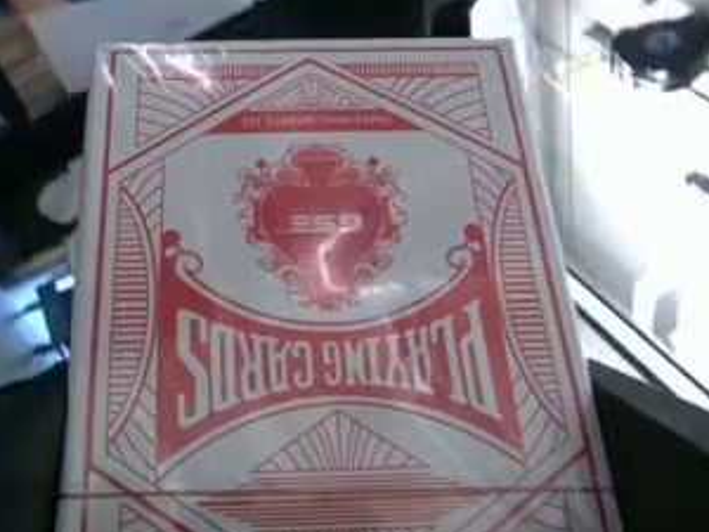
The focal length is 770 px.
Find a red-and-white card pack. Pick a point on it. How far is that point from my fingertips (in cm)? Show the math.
Where the fingertips would meet: at (335, 394), depth ≈ 11.0 cm
Red-and-white card pack: at (320, 334), depth ≈ 9.6 cm
Ahead = object depth - fingertip depth = 9.6 - 11.0 = -1.4 cm
Right of the fingertips ≈ -0.3 cm
Down from the fingertips ≈ -1.0 cm
Total distance = √(ahead² + right² + down²) = √((-1.4)² + (-0.3)² + (-1.0)²) = 1.7 cm
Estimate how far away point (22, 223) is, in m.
3.28
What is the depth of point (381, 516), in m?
0.09
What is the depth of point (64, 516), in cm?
8.5
